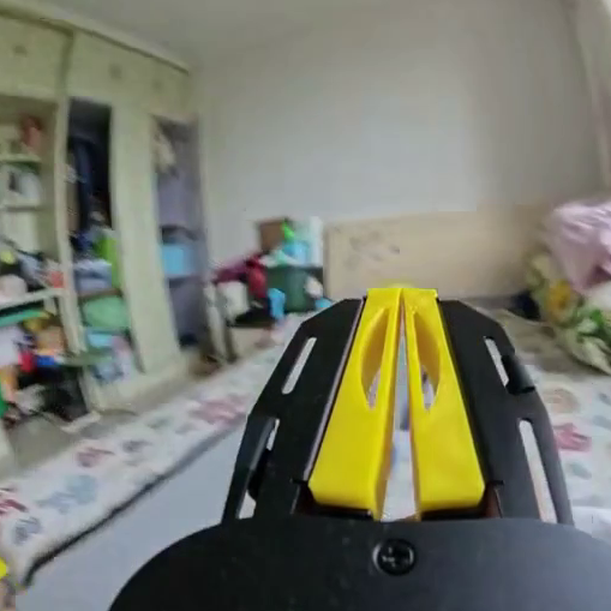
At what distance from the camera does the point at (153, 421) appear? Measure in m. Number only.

1.32

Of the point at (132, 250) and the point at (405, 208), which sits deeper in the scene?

point at (132, 250)

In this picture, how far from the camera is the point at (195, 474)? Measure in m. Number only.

0.89

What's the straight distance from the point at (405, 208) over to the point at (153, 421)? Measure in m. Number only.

2.47

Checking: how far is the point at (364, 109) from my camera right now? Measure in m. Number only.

2.83

